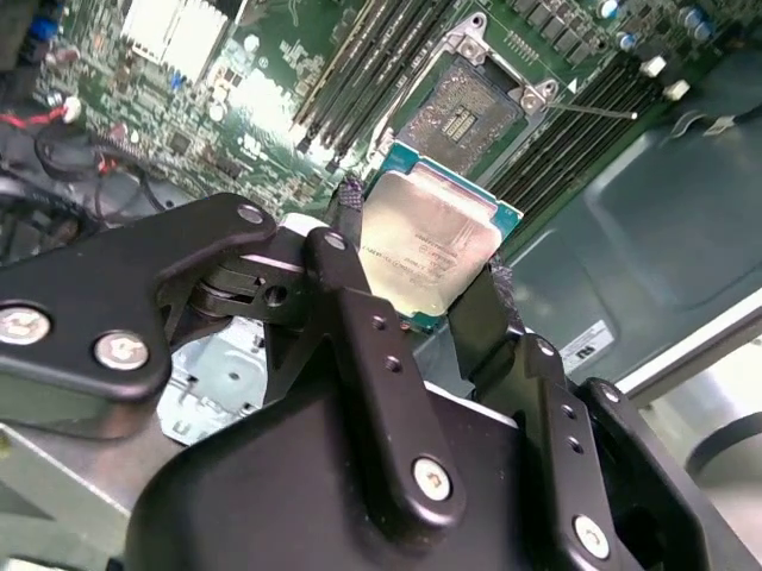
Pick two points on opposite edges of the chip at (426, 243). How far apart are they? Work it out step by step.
Actual size ~ 4.2 cm
Opposite edges: (362, 204), (476, 274)
Size in the image = sqrt((476 - 362)**2 + (274 - 204)**2) = 134 px
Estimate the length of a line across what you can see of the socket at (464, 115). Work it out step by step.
Actual size ~ 4.9 cm
Opposite edges: (432, 91), (499, 140)
Size in the image = sqrt((499 - 432)**2 + (140 - 91)**2) = 83 px
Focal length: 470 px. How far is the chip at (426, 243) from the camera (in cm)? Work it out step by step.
Distance from the camera = focal length * actual size / size in the image = 470 * 4.2 / 134 = 14.7 cm
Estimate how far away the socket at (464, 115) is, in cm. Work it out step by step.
Distance from the camera = focal length * actual size / size in the image = 470 * 4.9 / 83 = 27.7 cm
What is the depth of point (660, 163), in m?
0.261
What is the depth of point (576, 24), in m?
0.247
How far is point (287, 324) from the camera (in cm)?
11.0
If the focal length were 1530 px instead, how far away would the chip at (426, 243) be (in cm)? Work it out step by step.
Distance from the camera = focal length * actual size / size in the image = 1530 * 4.2 / 134 = 48.0 cm
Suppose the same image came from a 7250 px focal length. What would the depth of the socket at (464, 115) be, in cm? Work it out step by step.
Distance from the camera = focal length * actual size / size in the image = 7250 * 4.9 / 83 = 428.0 cm
